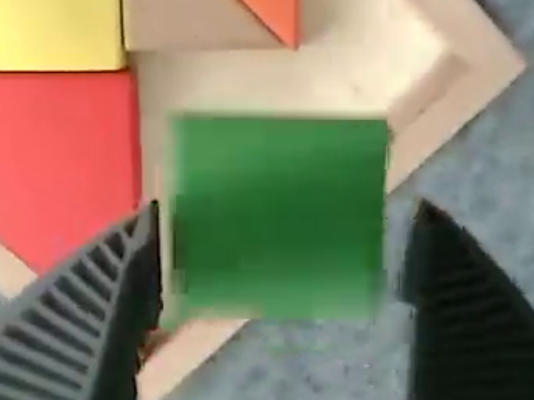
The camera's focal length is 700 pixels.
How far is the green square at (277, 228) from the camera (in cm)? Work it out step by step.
Real size: about 3.4 cm
Endpoints: (275, 316), (281, 119)
Size in pixels = sqrt((281 - 275)^2 + (316 - 119)^2) = 197 px
Depth = focal length * real size / size in pixels = 700 * 3.4 / 197 = 12.1 cm
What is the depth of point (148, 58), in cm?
15.6
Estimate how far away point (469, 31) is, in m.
0.15
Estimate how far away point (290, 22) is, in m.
0.15
